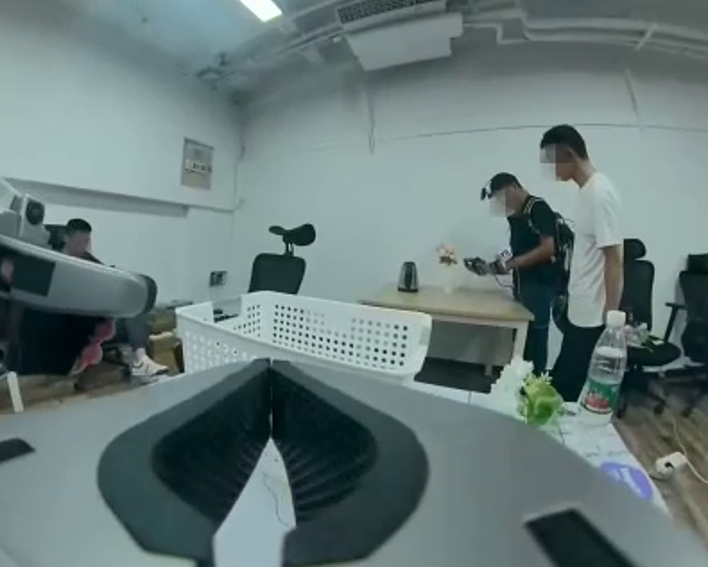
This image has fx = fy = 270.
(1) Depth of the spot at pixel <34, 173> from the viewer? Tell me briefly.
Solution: Roughly 1.01 m.
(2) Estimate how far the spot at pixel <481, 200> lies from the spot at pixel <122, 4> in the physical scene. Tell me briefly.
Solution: About 3.74 m, straight-line.
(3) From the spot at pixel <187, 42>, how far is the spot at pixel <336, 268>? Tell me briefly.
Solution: Around 2.97 m, point to point.
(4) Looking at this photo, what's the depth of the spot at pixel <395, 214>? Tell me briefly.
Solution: 2.62 m.
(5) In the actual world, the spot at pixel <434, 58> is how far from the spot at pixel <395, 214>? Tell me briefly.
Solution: It comes to 1.56 m.
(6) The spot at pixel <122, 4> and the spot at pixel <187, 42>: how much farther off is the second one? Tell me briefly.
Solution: The gap is 0.75 m.
